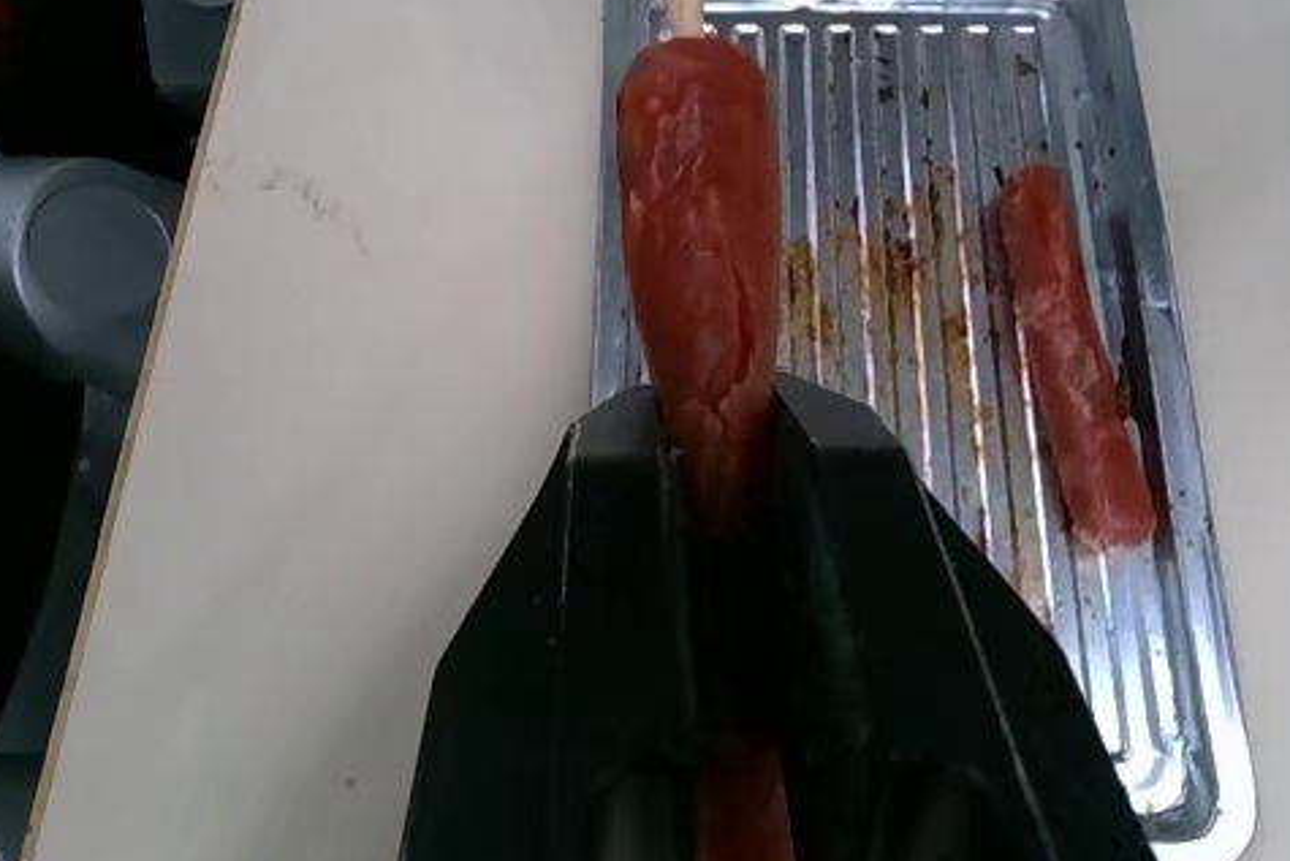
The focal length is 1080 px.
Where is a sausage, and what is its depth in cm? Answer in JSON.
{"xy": [1106, 501], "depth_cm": 24.5}
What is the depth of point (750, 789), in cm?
8.2
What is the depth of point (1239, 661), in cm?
24.1
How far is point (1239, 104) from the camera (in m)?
0.284
